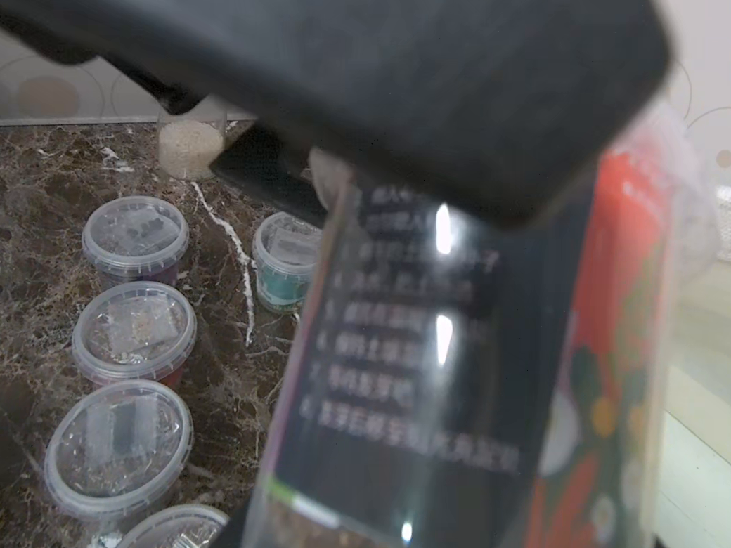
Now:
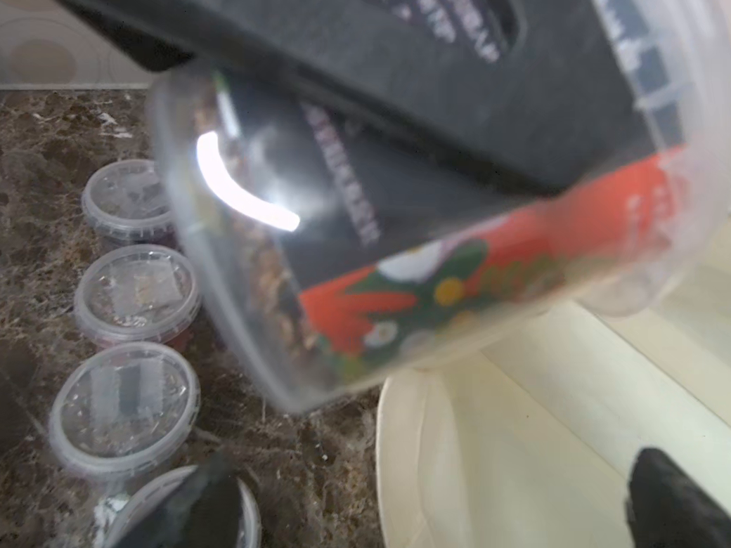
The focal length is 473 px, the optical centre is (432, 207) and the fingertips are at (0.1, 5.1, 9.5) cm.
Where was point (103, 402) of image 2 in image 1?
[98, 440]
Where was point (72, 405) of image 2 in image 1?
[67, 444]
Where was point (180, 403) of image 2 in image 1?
[174, 441]
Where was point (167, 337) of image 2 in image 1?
[162, 374]
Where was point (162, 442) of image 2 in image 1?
[154, 480]
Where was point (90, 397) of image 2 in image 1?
[85, 436]
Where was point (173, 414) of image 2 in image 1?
[167, 452]
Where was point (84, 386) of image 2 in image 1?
[80, 424]
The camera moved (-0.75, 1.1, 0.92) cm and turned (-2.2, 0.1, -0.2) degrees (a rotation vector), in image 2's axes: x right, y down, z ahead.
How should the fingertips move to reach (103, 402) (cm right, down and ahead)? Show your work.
Match in image 1: (98, 440)
Lens distortion: small, but non-square pixels can throw off triangulation
Estimated depth ≈ 25.9 cm
Right of the camera ≈ -18.1 cm
Down from the camera ≈ 10.0 cm
Offset = (right, down, depth) - fingertips = (-18.1, 10.0, 25.9) - (0.1, 5.1, 9.5) = (-18.2, 4.9, 16.4) cm
Would closing now pinch that exact spot? no
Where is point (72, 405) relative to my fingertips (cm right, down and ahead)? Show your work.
Match in image 1: (67, 444)
Lens distortion: small, but non-square pixels can throw off triangulation
Estimated depth ≈ 25.2 cm
Right of the camera ≈ -19.3 cm
Down from the camera ≈ 9.9 cm
Offset = (right, down, depth) - fingertips = (-19.3, 9.9, 25.2) - (0.1, 5.1, 9.5) = (-19.4, 4.8, 15.7) cm
Would closing now pinch that exact spot? no
